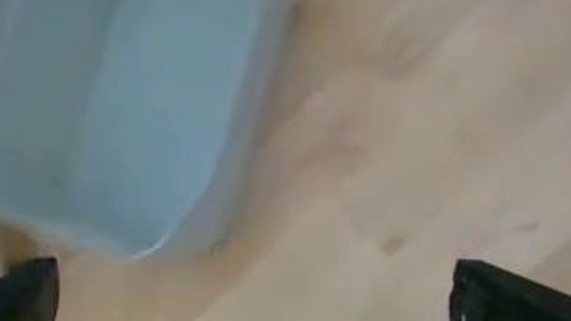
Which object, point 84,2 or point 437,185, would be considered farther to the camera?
point 84,2

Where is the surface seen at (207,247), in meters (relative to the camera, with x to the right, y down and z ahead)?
(-0.044, 0.048, 0.321)

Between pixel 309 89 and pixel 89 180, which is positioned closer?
pixel 309 89

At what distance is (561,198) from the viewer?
28.9 cm

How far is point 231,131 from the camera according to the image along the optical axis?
288mm

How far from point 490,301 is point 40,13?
0.999ft

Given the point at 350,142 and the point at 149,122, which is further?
the point at 149,122

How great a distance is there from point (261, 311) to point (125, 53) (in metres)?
0.186

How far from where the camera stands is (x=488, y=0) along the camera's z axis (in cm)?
31.7

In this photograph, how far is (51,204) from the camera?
340 millimetres

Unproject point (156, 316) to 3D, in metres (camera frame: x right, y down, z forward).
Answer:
(-0.076, 0.092, 0.336)

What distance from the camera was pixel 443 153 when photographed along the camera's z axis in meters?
0.309

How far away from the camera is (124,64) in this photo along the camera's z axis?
0.374 meters

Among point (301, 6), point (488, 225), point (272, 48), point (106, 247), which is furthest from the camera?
point (301, 6)

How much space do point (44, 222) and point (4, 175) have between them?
0.175 ft

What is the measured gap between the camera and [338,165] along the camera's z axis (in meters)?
0.323

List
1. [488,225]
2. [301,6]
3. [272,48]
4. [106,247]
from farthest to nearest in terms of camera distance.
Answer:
[301,6] > [272,48] > [488,225] > [106,247]

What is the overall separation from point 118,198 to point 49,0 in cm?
12.5

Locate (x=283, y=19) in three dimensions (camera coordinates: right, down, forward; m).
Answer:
(-0.003, -0.079, 0.333)

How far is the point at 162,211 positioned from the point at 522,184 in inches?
7.55

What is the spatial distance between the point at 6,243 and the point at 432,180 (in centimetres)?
25.4

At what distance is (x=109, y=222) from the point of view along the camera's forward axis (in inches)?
13.86

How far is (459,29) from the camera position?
319mm
